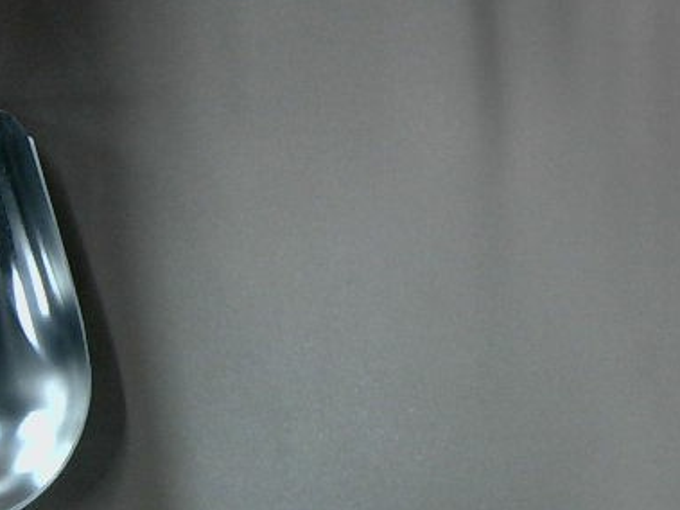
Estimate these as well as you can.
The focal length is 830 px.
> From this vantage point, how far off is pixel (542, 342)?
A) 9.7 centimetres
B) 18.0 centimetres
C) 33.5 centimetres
C
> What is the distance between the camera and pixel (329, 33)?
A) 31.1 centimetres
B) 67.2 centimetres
A
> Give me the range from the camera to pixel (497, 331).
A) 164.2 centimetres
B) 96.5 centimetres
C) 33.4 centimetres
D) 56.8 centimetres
C
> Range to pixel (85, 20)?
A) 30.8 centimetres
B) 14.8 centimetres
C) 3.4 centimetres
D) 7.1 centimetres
A
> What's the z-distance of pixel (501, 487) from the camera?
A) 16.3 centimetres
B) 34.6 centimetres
B
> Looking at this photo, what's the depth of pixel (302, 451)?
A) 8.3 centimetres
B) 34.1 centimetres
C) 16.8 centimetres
B
